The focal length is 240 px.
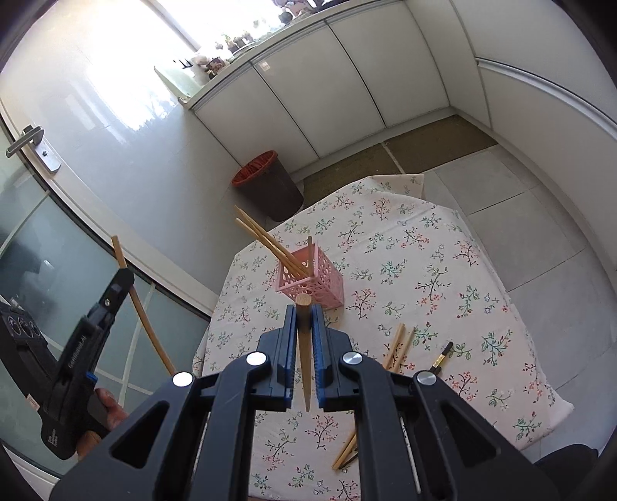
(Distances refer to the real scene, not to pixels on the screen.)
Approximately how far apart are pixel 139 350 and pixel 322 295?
41.8 centimetres

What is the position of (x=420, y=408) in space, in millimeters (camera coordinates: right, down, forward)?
(33, 44, 52)

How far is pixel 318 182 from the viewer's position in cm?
123.9

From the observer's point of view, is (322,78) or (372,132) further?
(372,132)

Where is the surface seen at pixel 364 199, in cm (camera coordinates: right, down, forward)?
(14.1, -13.1, 53.5)

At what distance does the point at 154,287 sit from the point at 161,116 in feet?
2.62

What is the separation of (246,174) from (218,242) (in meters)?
0.45

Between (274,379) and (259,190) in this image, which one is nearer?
(274,379)

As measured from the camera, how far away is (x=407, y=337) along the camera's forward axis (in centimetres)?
31.0

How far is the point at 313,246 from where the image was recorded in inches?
15.33

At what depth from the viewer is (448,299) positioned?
30.5cm

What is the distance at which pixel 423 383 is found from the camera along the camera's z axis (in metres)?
0.06

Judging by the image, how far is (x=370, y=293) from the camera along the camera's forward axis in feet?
1.29

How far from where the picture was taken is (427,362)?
0.27 meters

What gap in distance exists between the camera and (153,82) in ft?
2.47

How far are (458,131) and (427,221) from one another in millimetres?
885

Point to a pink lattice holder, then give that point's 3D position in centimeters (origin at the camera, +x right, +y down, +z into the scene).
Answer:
(324, 285), at (3.1, 4.8, 36.8)
